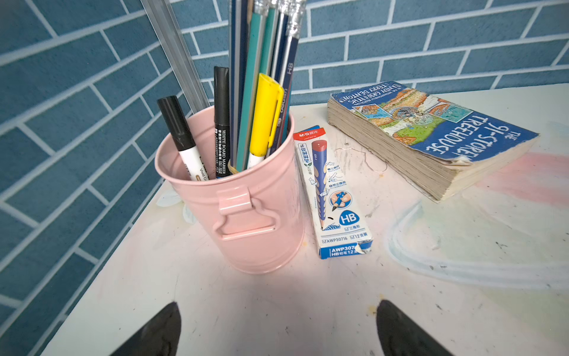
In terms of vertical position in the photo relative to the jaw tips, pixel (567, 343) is further down.
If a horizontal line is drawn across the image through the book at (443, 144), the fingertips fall below it.
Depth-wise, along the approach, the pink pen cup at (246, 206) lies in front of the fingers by 36 millimetres.
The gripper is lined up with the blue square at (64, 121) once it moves 257 millimetres left and 49 millimetres up.
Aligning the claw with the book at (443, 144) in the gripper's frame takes 175 millimetres right and 34 millimetres up.
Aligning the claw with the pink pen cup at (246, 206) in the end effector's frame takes 19 millimetres left and 28 millimetres up.
